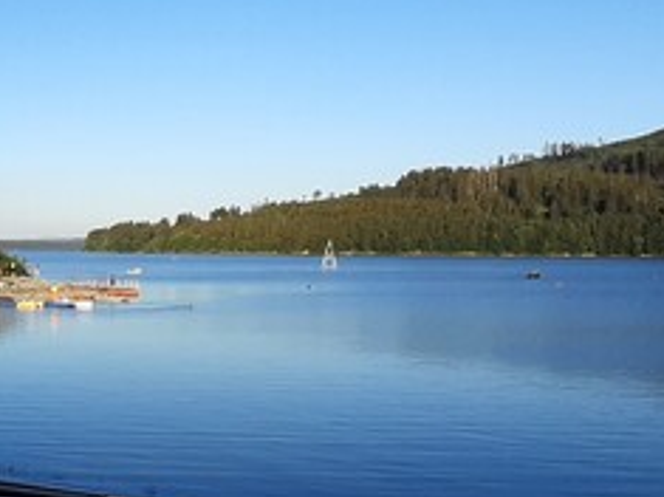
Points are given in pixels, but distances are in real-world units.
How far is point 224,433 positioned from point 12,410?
20.8 ft

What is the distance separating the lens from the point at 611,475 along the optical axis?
962 inches

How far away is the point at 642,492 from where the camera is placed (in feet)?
74.8

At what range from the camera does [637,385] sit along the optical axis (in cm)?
4043

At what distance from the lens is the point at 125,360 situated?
47801 mm

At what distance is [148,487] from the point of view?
69.6ft

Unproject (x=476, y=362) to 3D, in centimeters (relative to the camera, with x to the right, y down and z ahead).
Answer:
(470, 379, 4746)

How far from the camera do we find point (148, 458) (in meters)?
24.7

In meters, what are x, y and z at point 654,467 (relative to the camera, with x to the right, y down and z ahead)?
(5.62, 3.86, 25.65)

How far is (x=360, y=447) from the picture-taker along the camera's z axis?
27019mm

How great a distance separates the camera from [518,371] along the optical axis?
146ft

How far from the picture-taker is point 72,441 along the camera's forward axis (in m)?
26.9

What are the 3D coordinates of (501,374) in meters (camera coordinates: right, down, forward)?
(5.06, 3.81, 43.44)
